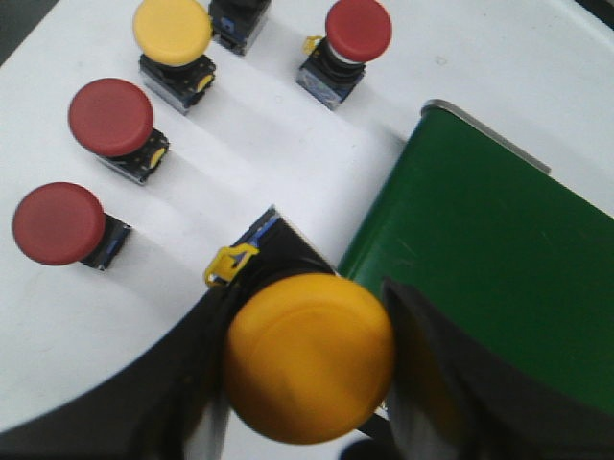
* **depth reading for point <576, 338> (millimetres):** 264
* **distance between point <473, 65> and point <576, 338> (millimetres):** 206
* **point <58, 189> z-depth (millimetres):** 216
